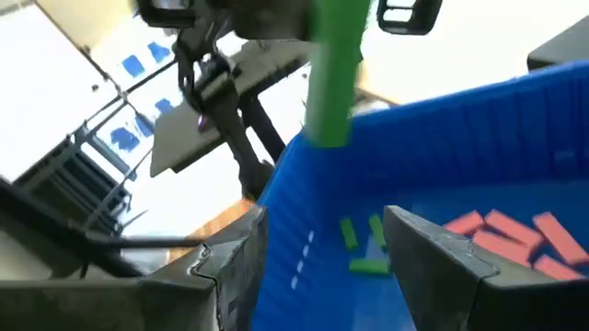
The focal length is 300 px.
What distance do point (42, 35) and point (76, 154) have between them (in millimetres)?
911

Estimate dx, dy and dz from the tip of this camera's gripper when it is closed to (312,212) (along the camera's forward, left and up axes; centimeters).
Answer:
(50.2, -1.5, -7.6)

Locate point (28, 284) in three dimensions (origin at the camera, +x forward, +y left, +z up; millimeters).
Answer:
(35, 32, -14)

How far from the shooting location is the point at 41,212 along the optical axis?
0.54 m

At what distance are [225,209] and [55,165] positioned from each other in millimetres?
2124

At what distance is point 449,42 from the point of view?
39.05 inches

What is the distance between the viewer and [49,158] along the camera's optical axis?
7.261 ft

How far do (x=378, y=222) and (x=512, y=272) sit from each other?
0.56 metres

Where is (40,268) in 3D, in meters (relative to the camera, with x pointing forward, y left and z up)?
(2.442, 2.161, -0.849)

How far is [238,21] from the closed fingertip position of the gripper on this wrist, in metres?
0.13

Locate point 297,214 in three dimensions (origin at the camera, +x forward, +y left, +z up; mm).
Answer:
(568, 5, -91)

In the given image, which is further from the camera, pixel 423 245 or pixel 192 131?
pixel 192 131

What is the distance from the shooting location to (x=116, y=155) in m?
2.73

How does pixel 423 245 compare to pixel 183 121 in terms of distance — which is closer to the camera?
pixel 423 245

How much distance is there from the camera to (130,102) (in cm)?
275.7

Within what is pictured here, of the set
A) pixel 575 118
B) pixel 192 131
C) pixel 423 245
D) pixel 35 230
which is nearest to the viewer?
pixel 423 245

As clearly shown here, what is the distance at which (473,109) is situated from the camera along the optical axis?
44.6 centimetres

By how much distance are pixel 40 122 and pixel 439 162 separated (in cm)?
272.6

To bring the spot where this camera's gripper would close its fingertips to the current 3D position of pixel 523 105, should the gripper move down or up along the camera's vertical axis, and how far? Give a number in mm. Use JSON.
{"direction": "up", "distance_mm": 106}

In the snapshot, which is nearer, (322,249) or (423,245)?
(423,245)

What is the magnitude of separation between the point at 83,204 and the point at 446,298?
294.8cm

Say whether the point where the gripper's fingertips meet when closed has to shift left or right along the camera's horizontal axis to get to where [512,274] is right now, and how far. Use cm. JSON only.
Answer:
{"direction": "right", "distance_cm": 3.1}

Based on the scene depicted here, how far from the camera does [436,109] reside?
1.540 feet

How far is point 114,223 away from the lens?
2.56 meters

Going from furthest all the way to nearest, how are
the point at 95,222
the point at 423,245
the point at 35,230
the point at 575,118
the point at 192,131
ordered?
the point at 95,222 → the point at 192,131 → the point at 35,230 → the point at 575,118 → the point at 423,245

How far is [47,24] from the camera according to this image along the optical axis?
2237 millimetres

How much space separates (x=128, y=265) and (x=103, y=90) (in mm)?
2480
